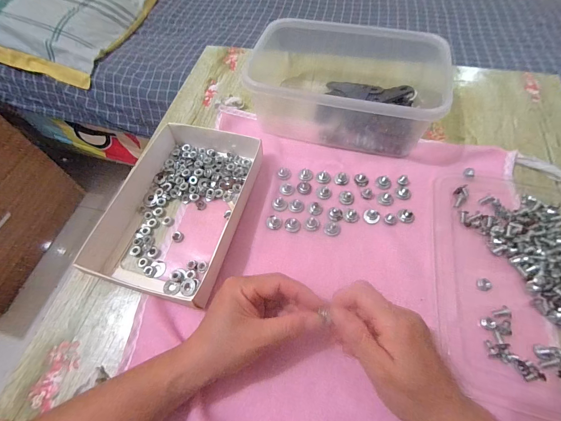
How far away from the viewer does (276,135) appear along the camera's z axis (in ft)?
1.302

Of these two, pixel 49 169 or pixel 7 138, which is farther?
pixel 49 169

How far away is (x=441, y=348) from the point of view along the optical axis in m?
0.262

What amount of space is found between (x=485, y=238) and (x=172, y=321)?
1.127ft

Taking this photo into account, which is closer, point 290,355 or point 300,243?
point 290,355

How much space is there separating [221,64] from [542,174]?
0.513m

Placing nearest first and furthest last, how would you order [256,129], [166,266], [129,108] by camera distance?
1. [166,266]
2. [256,129]
3. [129,108]

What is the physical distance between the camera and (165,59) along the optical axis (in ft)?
2.161

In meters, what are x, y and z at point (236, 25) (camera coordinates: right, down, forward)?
(-0.123, -0.513, 0.749)

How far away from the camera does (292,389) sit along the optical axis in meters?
0.255

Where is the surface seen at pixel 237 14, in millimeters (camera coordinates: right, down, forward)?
(-124, -570, 783)

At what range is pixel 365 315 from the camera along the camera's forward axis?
218 millimetres

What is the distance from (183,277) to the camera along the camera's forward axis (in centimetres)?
30.4

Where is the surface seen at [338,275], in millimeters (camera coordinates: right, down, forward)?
(62, 69, 302)

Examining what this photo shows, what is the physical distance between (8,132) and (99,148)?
21.2cm

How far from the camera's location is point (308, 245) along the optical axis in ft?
1.046

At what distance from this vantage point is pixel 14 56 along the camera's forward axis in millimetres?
652

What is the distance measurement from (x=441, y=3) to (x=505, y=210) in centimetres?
80.1

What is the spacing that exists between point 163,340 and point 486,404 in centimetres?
29.4

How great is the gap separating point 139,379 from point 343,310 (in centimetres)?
16.8

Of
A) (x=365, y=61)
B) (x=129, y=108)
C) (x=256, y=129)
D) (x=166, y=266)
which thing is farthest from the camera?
(x=129, y=108)

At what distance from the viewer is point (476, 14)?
2.497 feet

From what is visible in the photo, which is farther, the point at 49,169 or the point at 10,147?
the point at 49,169
